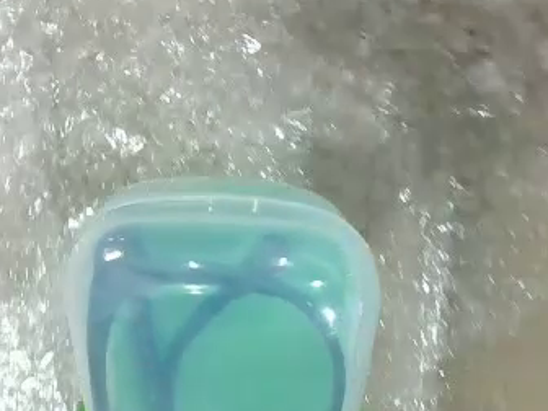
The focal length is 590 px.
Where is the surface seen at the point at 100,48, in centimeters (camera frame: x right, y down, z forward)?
(-4.1, -3.9, 13.5)

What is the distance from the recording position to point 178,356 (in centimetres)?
10.1

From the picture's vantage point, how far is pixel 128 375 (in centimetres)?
10.1

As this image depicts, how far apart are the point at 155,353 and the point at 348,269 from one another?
3.7 centimetres

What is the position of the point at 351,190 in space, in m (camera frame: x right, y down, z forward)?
(0.022, -0.005, 0.164)

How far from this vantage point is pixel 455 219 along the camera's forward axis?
0.168 meters

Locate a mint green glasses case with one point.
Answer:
(220, 405)

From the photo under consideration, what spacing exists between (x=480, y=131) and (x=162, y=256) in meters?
0.098

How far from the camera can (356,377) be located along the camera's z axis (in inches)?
4.17

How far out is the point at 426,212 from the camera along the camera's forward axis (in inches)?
6.64

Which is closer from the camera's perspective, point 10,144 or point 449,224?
point 10,144

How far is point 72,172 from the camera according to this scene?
146 millimetres

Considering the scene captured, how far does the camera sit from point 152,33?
5.38 inches

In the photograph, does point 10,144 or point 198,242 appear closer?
point 198,242

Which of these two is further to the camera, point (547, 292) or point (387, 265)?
point (387, 265)

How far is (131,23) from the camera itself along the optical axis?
13.4 centimetres

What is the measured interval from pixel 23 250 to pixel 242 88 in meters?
0.072

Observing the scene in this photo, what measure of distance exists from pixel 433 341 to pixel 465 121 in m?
0.077
